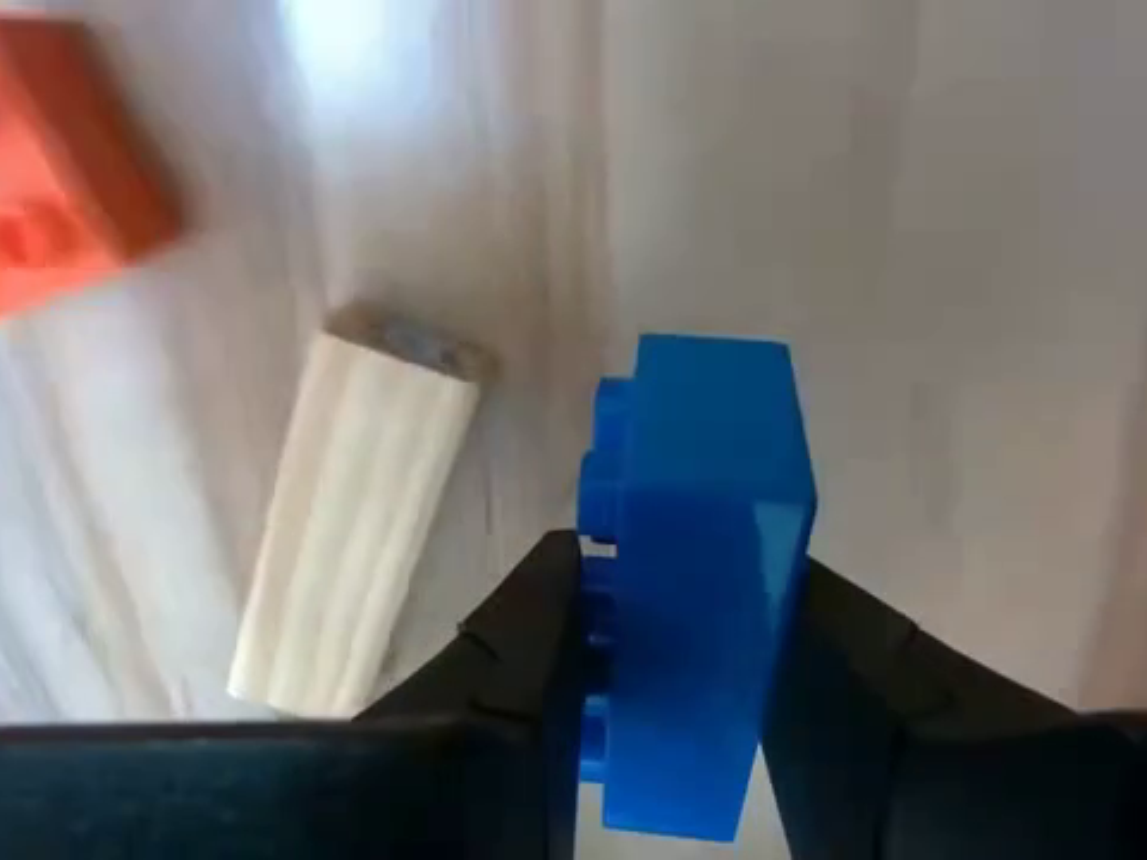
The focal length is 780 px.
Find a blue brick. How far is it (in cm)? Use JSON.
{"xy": [694, 469], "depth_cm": 7.6}
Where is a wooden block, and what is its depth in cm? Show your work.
Location: (385, 390)
Opposite edges: (273, 498), (423, 538)
Apparent size = √((423 - 273)² + (538 - 498)²) = 155 px
Actual size ≈ 2.6 cm
Depth = focal length × actual size / apparent size = 780 × 2.6 / 155 = 13.1 cm
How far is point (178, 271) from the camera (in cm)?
12.6
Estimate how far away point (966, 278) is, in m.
0.134
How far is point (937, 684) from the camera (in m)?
0.063
